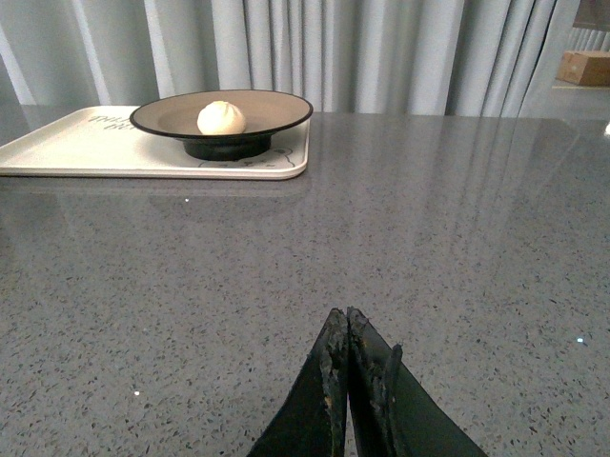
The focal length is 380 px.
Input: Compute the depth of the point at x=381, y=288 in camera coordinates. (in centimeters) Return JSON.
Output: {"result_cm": 26.5}
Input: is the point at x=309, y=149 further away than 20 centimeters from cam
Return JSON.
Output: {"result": true}
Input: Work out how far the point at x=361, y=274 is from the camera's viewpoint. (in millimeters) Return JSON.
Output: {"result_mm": 279}
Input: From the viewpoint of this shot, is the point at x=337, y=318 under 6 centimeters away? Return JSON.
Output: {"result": false}
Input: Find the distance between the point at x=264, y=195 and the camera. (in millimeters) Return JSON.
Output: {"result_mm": 389}
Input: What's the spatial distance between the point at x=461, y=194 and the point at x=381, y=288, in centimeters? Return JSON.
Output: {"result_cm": 18.8}
